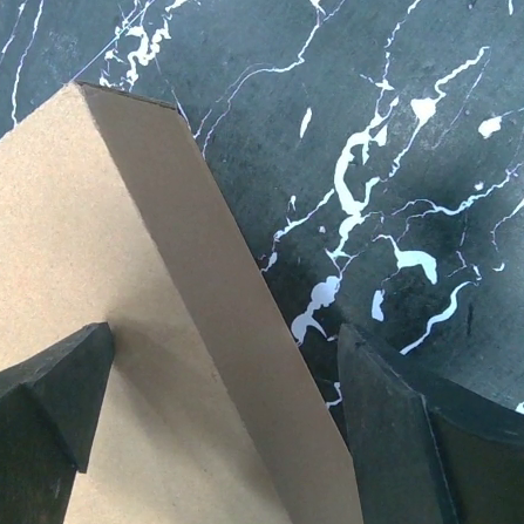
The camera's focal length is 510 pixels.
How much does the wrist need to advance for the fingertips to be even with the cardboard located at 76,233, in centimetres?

approx. 2 cm

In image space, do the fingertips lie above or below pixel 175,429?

above

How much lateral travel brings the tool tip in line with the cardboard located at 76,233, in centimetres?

left: 4 cm

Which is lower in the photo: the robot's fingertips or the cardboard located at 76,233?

the robot's fingertips

